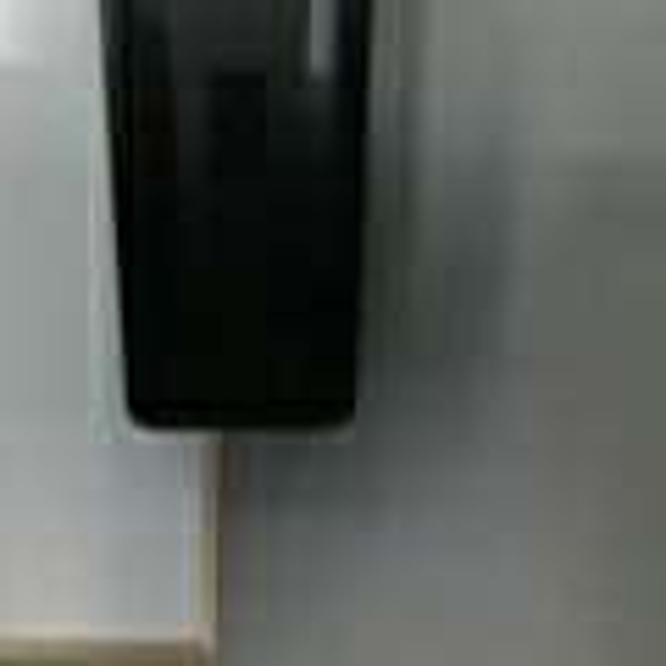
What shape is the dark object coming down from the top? A tapered rectangle with rounded corners
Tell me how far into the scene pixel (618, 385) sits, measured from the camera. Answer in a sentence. The photo places pixel (618, 385) at a depth of 228 mm.
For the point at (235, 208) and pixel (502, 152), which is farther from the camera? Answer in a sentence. Measured from the camera, the farther of the point at (235, 208) and pixel (502, 152) is pixel (502, 152).
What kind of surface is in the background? A plain grey surface
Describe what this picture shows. A blurry close-up shows a glossy black object reaching down from the top, in front of a pale panel with a thin tan edge and a plain grey area.
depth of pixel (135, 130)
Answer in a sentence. The photo places pixel (135, 130) at a depth of 158 mm.
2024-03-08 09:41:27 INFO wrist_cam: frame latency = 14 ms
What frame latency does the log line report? The log line reports a frame latency of 14 ms.
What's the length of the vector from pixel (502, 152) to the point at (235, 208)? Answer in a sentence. Measured in 3D, the distance from pixel (502, 152) to the point at (235, 208) is 78 mm.
